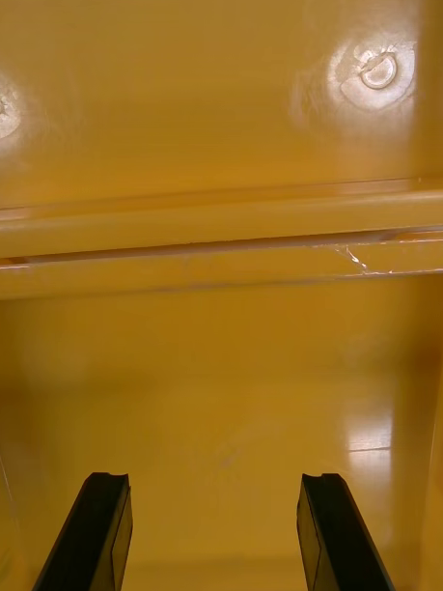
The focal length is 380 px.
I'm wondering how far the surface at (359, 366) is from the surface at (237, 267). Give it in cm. 13.2 centimeters.
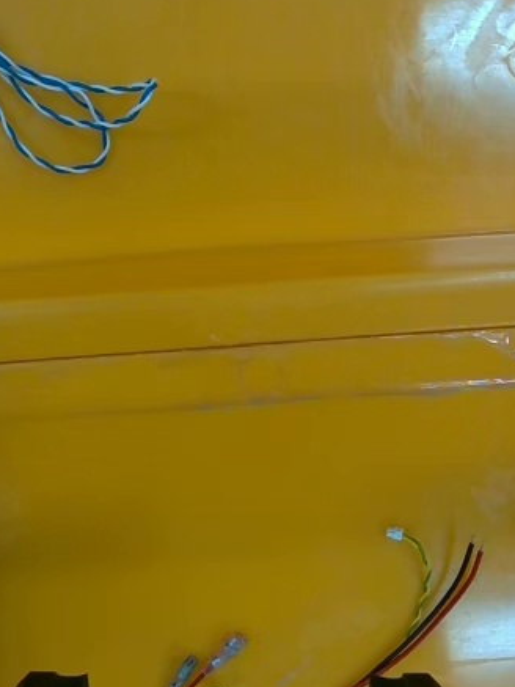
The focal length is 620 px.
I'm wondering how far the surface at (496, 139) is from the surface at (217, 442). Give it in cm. 14.1 centimeters.
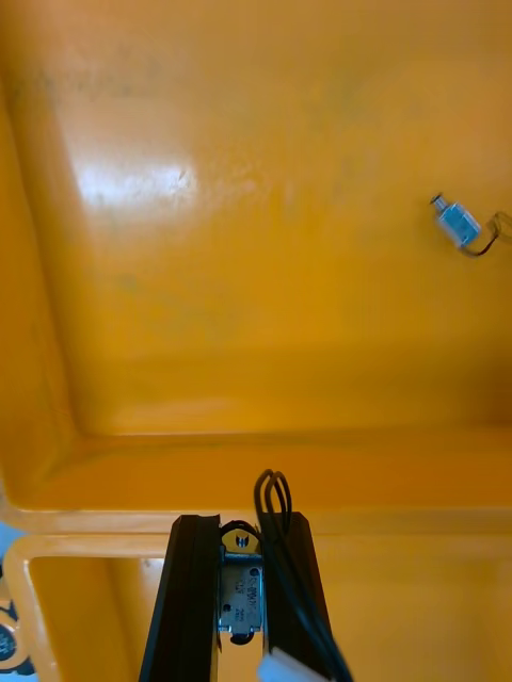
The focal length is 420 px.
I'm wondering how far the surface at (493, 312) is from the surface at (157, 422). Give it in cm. 20.9 centimeters.
